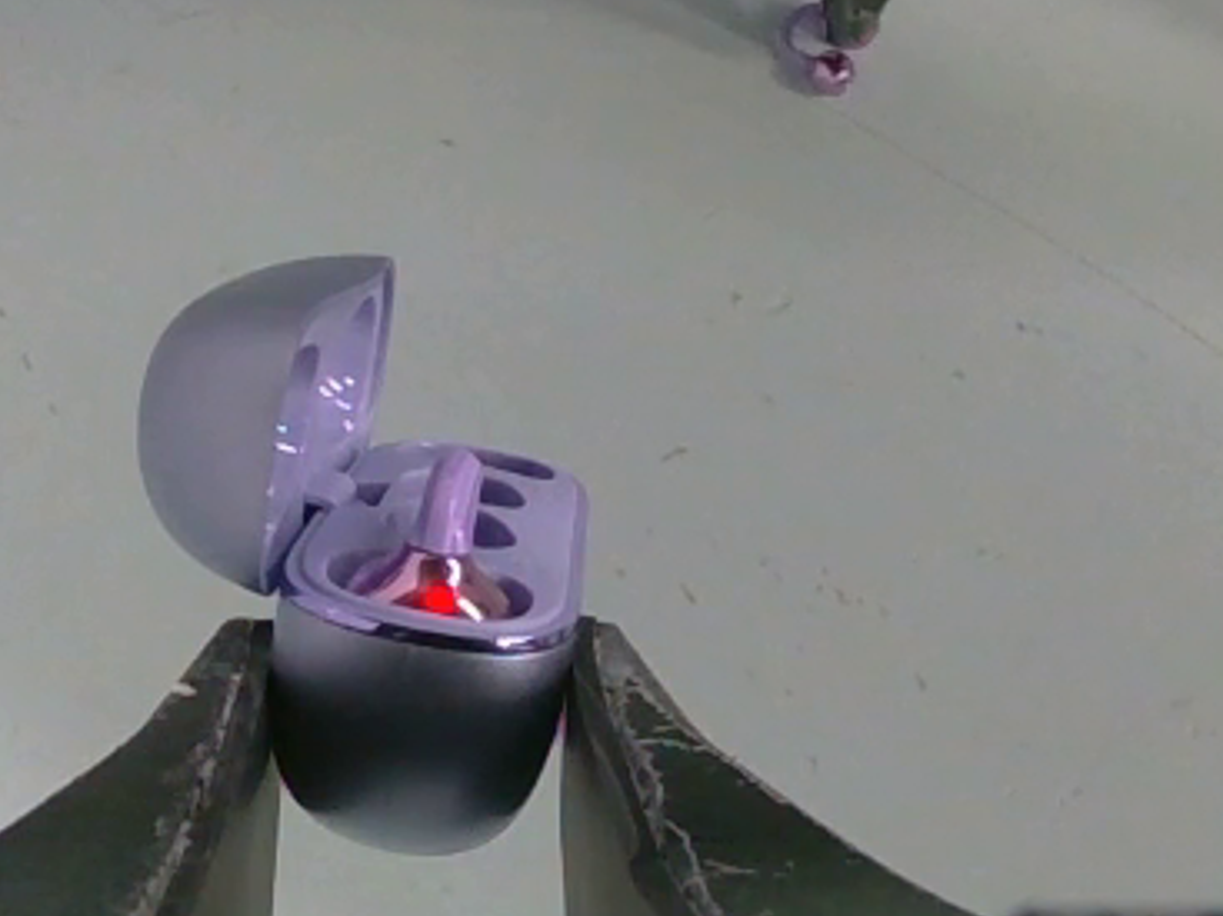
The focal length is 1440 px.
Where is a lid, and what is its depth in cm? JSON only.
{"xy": [268, 354], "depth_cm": 12.7}
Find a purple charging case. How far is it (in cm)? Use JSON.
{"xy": [414, 697], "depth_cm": 11.9}
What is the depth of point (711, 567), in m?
0.366
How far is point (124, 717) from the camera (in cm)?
33.9
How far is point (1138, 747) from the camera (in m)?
0.362
